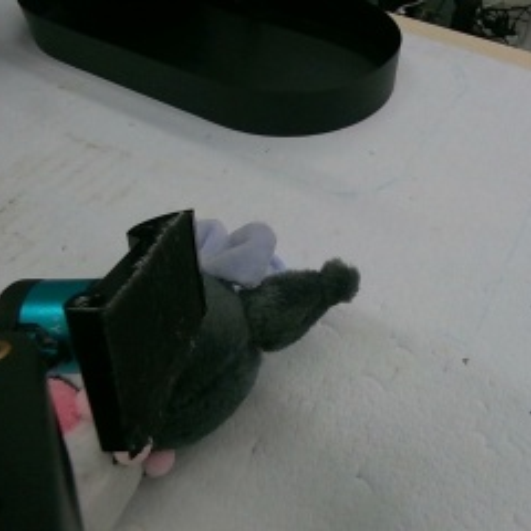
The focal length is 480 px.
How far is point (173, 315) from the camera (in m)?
0.09
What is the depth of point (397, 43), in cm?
31.9
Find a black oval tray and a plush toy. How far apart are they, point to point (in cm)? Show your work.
Black oval tray: pixel (277, 67), depth ≈ 34.3 cm
Plush toy: pixel (268, 302), depth ≈ 15.2 cm
Difference across the image ≈ 15.4 cm
Depth difference = 34.3 − 15.2 = 19.1 cm
Total distance = √(difference across the image² + depth difference²) = √(15.4² + 19.1²) = 24.5 cm
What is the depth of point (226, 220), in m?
0.24
